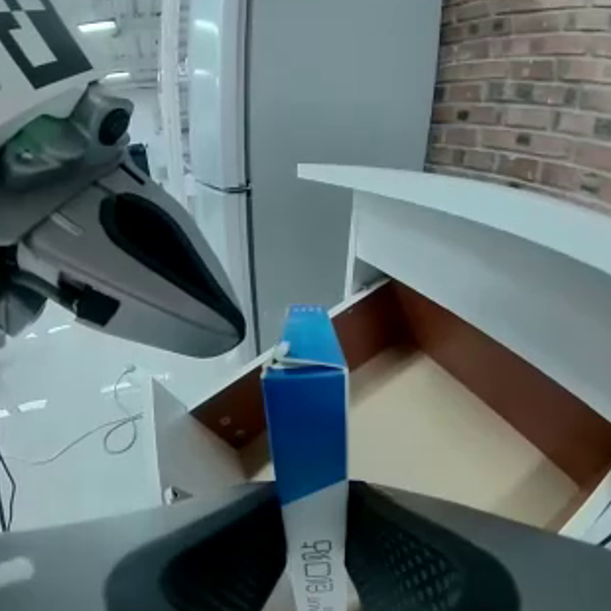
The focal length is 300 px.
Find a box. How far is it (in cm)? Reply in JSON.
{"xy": [306, 377], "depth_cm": 8.4}
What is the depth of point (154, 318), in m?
0.118
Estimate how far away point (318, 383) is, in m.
0.085
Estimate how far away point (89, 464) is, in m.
0.747
